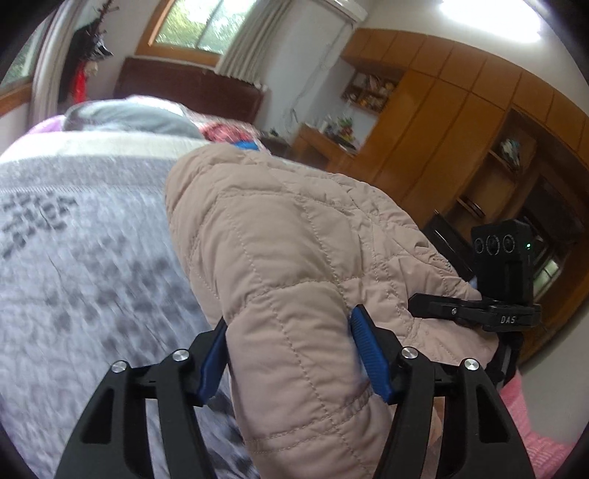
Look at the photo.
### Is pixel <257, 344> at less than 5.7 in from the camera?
yes

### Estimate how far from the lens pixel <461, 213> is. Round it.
56 in

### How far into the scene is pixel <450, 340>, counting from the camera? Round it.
5 in

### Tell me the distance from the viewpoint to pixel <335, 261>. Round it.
5 in

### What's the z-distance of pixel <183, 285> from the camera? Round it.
9 in

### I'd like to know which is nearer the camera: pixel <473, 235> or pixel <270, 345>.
pixel <270, 345>

